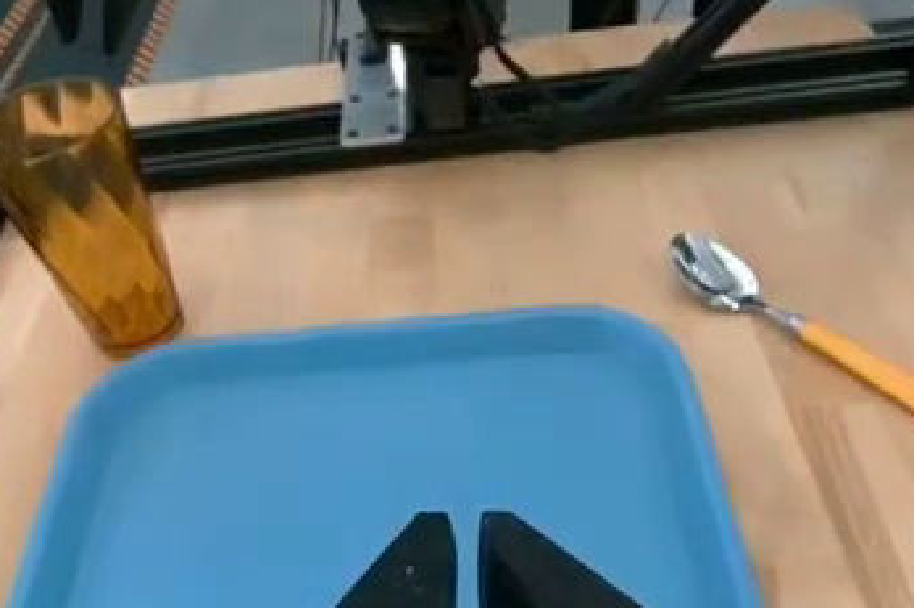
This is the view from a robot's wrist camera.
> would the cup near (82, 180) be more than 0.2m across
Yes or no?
No.
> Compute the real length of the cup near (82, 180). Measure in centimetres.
17.1cm.
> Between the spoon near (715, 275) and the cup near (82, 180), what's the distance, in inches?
15.1in.
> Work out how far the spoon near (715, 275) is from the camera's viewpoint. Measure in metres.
0.539m.
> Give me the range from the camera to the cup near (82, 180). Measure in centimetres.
47.2cm.
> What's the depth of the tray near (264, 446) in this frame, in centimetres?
50.9cm.
